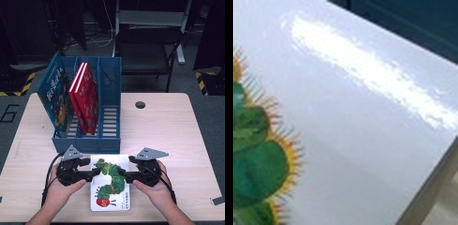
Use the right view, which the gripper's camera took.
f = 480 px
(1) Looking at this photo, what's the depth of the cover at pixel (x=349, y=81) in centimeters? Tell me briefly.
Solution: About 10 cm.
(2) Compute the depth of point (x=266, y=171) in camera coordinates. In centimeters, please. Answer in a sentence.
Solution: It's 10 cm away.
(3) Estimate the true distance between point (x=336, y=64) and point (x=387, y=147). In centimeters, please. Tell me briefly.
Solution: approx 2 cm
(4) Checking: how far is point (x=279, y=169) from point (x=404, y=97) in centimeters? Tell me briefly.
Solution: Approximately 3 cm.
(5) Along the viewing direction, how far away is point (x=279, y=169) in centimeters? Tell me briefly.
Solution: 10 cm.
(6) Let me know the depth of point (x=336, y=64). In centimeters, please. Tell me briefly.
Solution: 10 cm from the camera.
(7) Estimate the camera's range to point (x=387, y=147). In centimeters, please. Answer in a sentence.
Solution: I'd estimate 9 cm.
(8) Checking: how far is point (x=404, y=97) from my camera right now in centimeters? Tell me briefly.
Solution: Somewhere near 10 cm.
